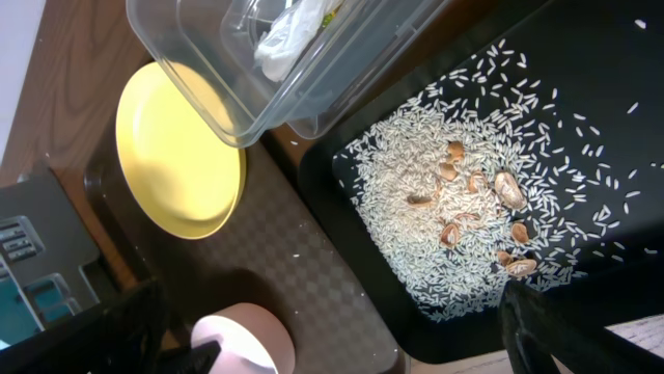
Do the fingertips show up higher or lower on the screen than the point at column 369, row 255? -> Lower.
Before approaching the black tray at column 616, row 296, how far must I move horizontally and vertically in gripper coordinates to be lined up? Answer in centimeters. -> Right: 17.8 cm, down: 7.8 cm.
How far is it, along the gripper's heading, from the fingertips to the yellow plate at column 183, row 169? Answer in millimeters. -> Approximately 274 mm.
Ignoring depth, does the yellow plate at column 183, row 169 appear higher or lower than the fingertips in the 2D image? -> Higher.
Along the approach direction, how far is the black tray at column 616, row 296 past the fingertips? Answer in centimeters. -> Approximately 9.0 cm.
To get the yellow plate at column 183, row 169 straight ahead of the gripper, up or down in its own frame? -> Down.
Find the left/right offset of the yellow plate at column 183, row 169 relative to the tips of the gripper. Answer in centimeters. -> Left: 16.4 cm.
